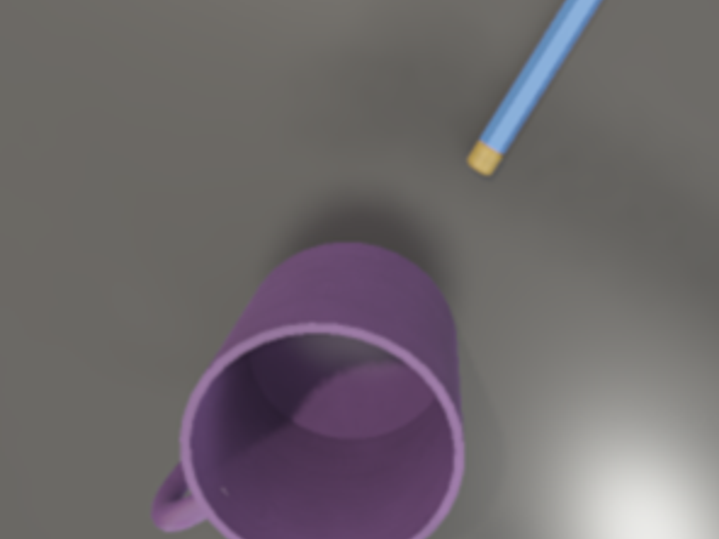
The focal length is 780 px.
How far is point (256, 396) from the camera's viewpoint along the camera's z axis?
332mm

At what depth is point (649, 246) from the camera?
0.31 metres

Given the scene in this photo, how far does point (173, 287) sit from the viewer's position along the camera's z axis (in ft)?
1.09

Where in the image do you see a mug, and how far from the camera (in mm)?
(326, 416), 341 mm

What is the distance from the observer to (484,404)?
337 millimetres

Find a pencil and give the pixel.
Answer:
(545, 59)

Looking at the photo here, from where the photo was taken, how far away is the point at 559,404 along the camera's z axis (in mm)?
333

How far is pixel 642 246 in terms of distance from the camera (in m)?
0.31

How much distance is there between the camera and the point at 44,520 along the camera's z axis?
0.38m

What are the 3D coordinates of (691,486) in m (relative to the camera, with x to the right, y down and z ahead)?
(0.148, 0.097, 0.341)

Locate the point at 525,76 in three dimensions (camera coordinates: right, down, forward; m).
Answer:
(0.062, -0.072, 0.282)

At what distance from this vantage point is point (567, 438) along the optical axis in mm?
338
